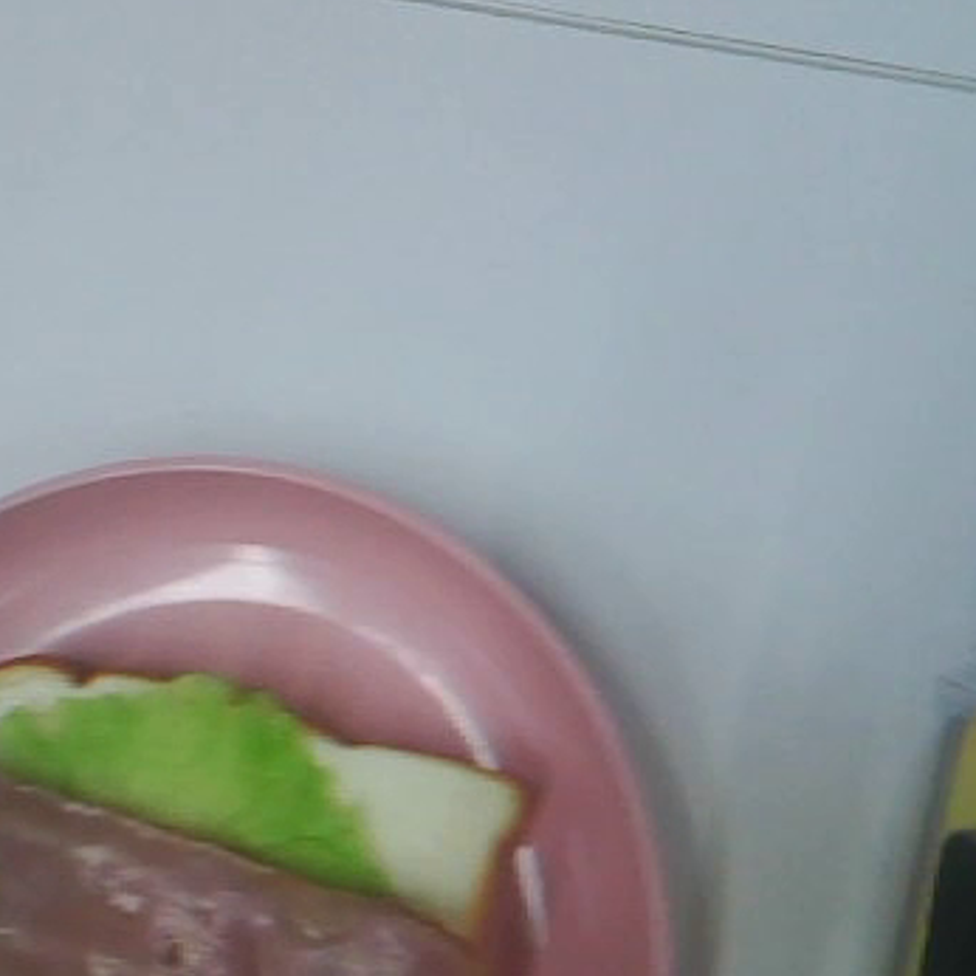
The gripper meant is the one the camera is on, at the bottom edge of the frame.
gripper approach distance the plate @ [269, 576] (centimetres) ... 19.7
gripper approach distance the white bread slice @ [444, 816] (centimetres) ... 14.8
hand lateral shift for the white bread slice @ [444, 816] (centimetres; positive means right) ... +2.2
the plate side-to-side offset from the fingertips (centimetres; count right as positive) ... -1.5
